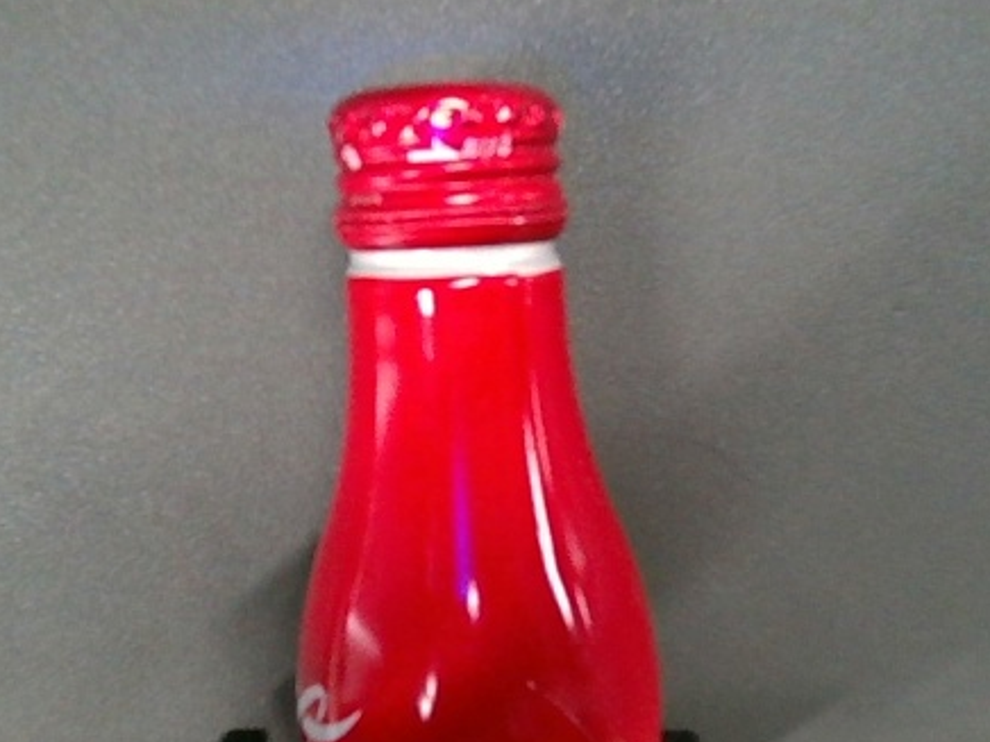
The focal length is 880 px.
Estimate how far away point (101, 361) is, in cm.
13.7
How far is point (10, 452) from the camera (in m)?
0.140
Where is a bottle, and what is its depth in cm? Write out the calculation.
Pixel: (482, 688)
Edge pixels: (321, 544), (627, 544)
Size in pixels = 627 - 321 = 306 px
True size ≈ 3.9 cm
Distance = focal length * true size / size in pixels = 880 * 3.9 / 306 = 11.2 cm
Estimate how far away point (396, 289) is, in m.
0.102
